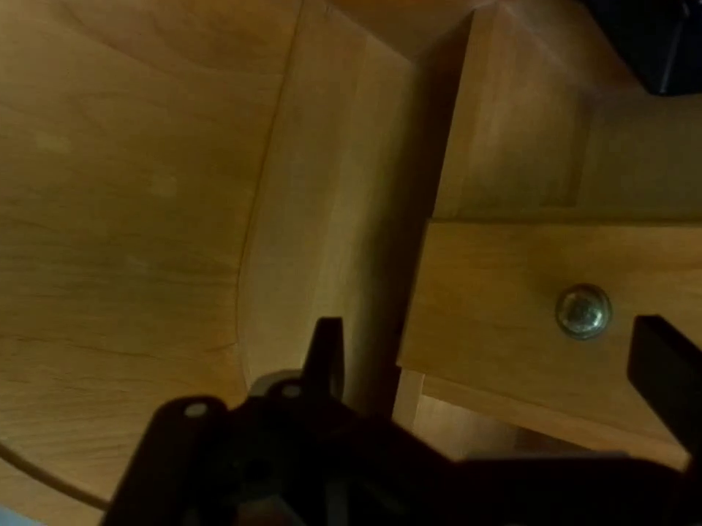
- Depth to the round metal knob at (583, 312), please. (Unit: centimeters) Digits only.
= 20
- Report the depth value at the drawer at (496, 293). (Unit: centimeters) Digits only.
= 24
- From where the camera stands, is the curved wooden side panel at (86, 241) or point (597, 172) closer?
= curved wooden side panel at (86, 241)
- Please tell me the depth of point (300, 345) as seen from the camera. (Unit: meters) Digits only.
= 0.36
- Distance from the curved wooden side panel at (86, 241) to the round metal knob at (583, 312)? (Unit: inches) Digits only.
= 10
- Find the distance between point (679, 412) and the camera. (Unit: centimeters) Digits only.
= 13
